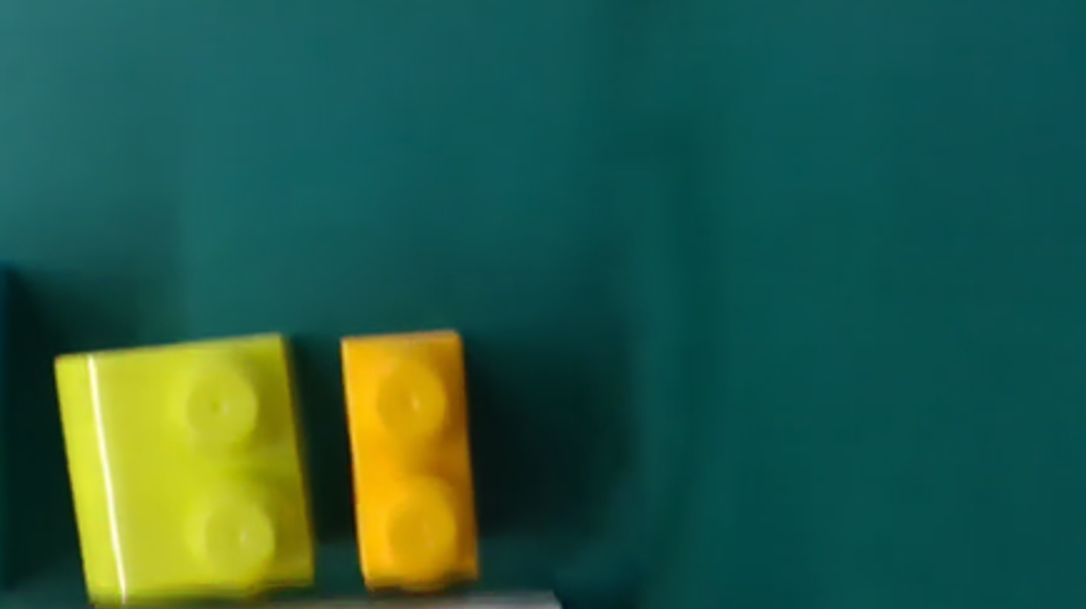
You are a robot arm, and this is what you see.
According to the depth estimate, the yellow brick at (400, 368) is 11.0 inches from the camera.
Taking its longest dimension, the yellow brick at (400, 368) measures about 2.5 inches.
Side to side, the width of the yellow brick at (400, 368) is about 1.2 inches.
